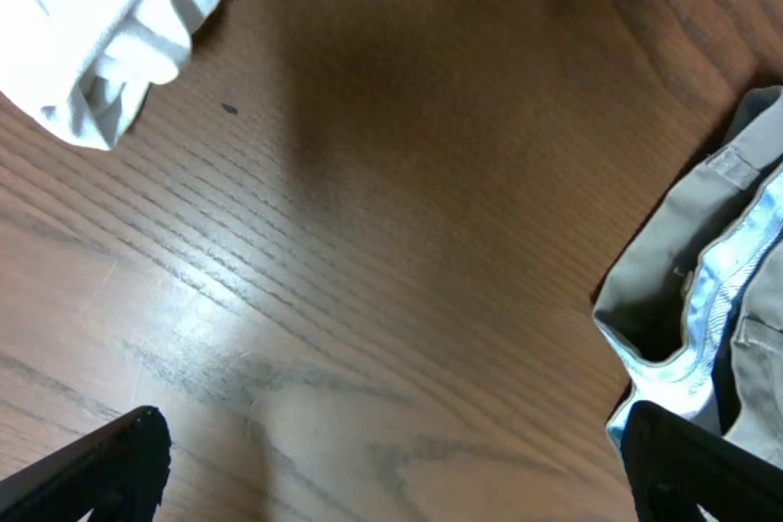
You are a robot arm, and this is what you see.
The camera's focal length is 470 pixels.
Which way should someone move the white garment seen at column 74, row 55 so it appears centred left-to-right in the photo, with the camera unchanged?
right
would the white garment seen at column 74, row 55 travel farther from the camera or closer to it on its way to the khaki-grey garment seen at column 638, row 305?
farther
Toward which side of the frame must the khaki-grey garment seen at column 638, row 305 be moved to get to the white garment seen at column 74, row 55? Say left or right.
left
